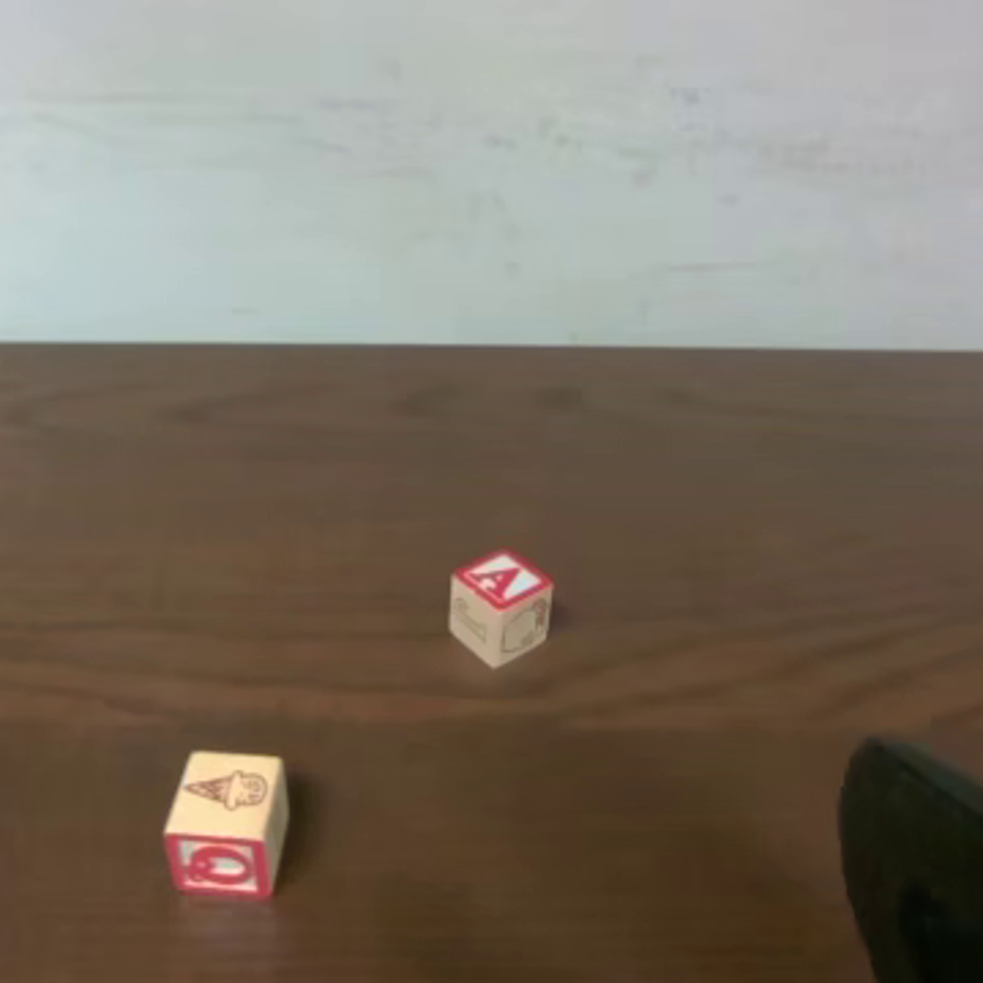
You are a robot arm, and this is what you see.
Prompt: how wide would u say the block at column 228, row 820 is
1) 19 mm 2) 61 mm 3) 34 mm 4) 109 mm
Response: 3)

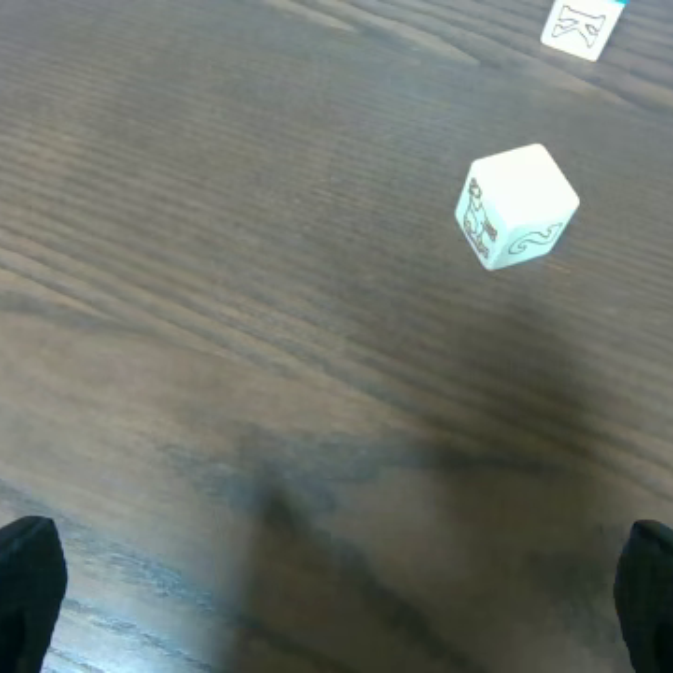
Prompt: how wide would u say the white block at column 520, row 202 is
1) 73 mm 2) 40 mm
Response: 2)

